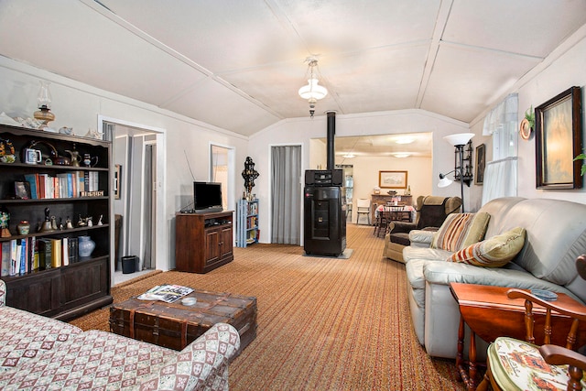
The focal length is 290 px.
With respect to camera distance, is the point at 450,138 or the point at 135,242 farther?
the point at 135,242

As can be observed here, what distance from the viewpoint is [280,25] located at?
257cm

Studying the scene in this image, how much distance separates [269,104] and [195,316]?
4.00m

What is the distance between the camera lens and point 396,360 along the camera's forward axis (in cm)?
202

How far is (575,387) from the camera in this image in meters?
0.90

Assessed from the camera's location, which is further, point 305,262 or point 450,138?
point 305,262

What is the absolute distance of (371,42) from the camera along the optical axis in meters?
2.84

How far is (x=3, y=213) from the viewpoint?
7.68 ft

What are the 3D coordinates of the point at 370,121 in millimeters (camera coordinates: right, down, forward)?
(1494, -1432, 5527)

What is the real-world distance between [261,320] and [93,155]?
2448 millimetres

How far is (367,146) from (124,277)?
6390mm

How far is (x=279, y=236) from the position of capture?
6.34 m

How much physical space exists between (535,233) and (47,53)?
419cm

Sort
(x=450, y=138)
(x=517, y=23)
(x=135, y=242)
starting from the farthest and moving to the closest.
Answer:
(x=135, y=242) → (x=450, y=138) → (x=517, y=23)

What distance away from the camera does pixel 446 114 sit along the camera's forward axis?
194 inches

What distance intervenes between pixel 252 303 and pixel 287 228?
4.09 meters

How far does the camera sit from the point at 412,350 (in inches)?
84.9

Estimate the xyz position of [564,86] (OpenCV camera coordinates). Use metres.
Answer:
(2.13, -0.85, 2.25)

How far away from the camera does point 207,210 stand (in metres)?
4.36

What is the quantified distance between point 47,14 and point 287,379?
318 cm

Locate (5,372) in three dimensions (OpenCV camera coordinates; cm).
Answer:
(-125, 77, 125)

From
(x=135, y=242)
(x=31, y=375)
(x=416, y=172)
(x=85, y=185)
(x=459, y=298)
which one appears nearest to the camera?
(x=31, y=375)
